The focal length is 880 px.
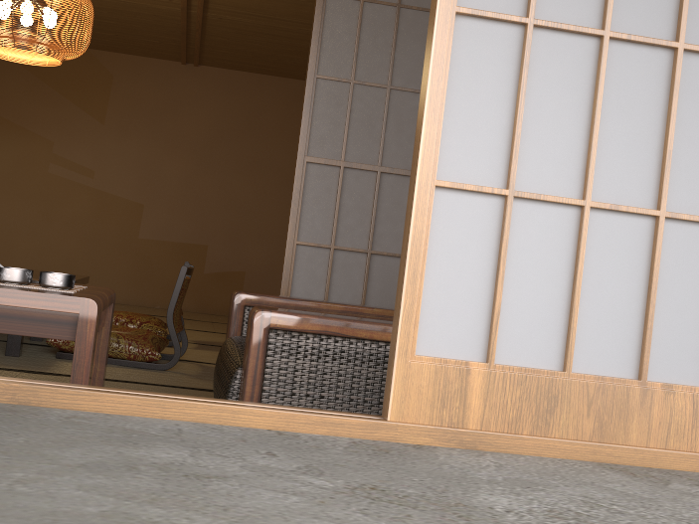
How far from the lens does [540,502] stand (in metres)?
1.14

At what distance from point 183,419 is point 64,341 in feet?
10.7

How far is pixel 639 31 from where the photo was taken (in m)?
3.57

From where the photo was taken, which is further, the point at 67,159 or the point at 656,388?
the point at 67,159

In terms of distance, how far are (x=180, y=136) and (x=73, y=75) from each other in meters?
1.22

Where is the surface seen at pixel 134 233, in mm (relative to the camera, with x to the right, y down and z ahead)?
(-2155, -288, 8725)

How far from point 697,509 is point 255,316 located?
96 cm

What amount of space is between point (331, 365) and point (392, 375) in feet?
1.64

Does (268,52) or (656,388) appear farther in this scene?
(268,52)

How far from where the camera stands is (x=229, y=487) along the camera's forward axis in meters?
1.00

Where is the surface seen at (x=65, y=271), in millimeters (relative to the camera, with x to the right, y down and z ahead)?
(-2826, 100, 8610)

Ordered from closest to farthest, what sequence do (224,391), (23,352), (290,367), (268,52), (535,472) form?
(535,472), (290,367), (224,391), (23,352), (268,52)

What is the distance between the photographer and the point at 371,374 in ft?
6.32

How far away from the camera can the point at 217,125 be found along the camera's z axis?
8862 millimetres

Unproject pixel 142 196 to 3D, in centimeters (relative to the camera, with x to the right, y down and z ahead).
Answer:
(-208, -66, 874)

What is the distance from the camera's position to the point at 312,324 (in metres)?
1.90

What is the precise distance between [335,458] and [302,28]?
6.17 m

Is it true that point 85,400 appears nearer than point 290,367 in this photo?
Yes

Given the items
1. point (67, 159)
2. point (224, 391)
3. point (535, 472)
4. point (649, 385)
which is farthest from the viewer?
point (67, 159)

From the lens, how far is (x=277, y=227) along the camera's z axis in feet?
29.5

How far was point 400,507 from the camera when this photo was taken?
102 cm

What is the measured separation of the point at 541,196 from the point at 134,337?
11.1 ft

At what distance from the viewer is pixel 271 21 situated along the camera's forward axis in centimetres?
690
